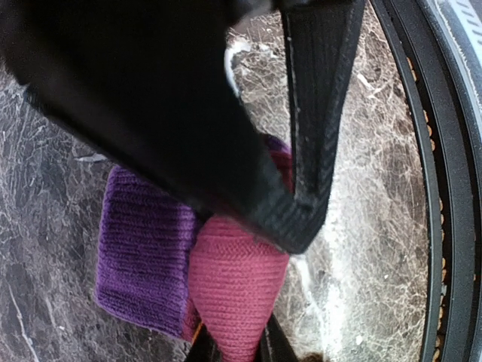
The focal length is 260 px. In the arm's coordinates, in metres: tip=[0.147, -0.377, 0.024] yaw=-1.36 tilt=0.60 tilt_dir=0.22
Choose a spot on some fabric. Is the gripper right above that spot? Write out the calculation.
Fabric: pixel (236, 271)
Spot straight below the gripper: (240, 317)
Offset right in the image ≈ 0.000 m
Offset up in the image ≈ 0.023 m
Image right, in the arm's axes = (cos(yaw), sin(yaw)) = (cos(-1.36), sin(-1.36)) = (0.209, -0.978)
Image up, in the arm's axes = (-sin(yaw), cos(yaw)) = (0.978, 0.209)
Move = offset right * image right + offset up * image up = 0.000 * (0.209, -0.978) + 0.023 * (0.978, 0.209) = (0.022, 0.005) m
Target = tip + move = (0.147, -0.377) + (0.022, 0.005) = (0.169, -0.372) m
Length of the move = sqrt(0.022^2 + 0.005^2) = 0.023 m
Lined up (within 0.02 m)? 0.023 >= 0.02, so no
